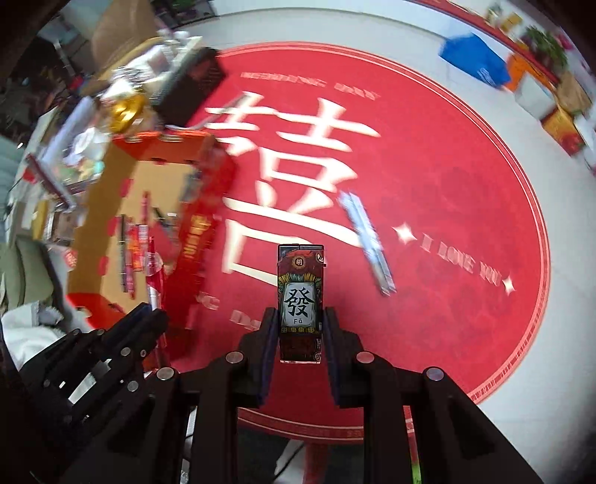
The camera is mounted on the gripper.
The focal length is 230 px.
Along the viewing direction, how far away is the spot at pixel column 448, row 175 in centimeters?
around 26.3 centimetres
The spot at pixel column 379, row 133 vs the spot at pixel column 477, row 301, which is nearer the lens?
the spot at pixel column 477, row 301
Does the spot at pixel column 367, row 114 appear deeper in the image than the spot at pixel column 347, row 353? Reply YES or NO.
YES
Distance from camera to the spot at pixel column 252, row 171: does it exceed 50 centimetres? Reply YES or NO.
NO
